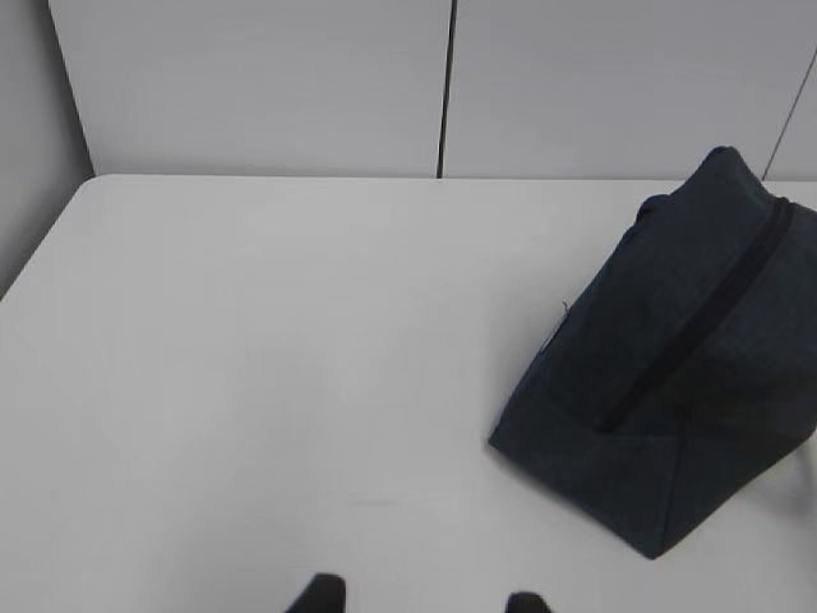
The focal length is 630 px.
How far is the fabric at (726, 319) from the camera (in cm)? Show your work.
Physical span ≈ 22.3 cm
Opposite edges: (590, 513), (805, 208)
Apparent span = sqrt((805 - 590)^2 + (513 - 208)^2) = 373 px
Distance = focal length * physical span / apparent span = 630 * 22.3 / 373 = 37.7 cm
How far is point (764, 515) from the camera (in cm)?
42.5
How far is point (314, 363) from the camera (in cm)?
52.2
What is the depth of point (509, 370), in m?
0.524
